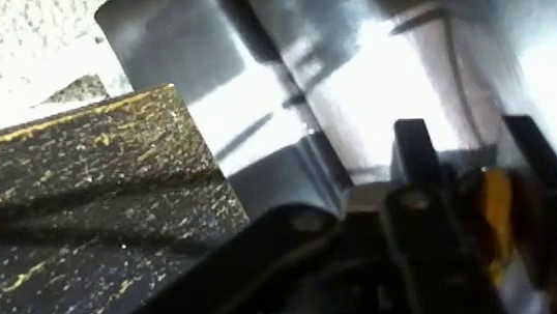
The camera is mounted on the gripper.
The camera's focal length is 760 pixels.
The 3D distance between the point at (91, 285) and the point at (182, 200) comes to fifty-nine millimetres.
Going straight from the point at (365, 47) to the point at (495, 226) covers five hundred one millimetres.
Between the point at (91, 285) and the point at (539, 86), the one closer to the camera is the point at (91, 285).
